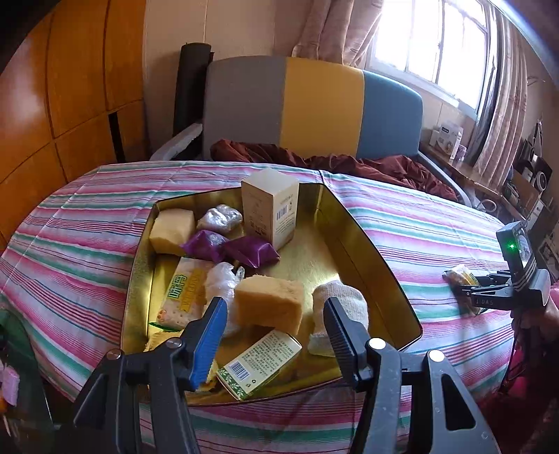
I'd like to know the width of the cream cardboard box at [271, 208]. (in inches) 2.8in.
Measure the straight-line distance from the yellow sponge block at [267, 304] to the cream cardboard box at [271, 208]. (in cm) 11.0cm.
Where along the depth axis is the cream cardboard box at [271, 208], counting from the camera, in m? 0.236m.
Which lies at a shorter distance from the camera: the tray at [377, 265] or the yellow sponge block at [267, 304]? The yellow sponge block.
